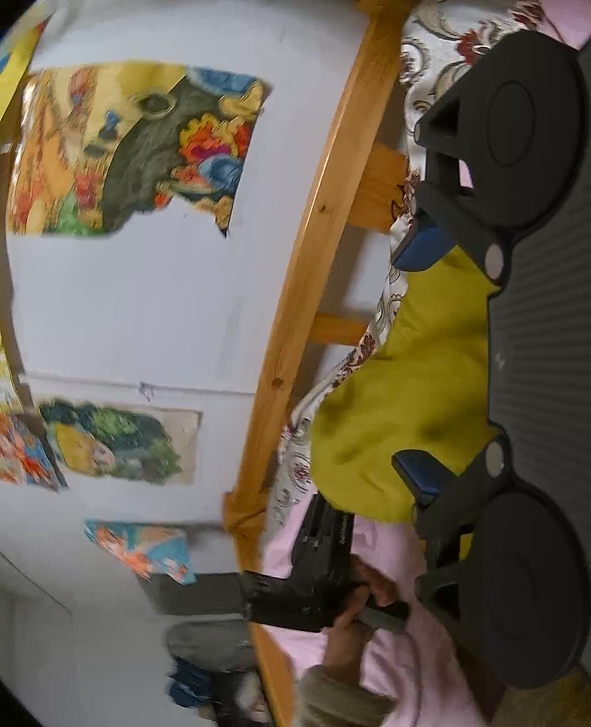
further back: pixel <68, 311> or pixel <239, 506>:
pixel <239, 506>
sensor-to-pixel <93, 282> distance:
42.7 cm
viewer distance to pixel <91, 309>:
45.0 cm
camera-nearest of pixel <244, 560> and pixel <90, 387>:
pixel <90, 387>
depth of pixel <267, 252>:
48.9 cm
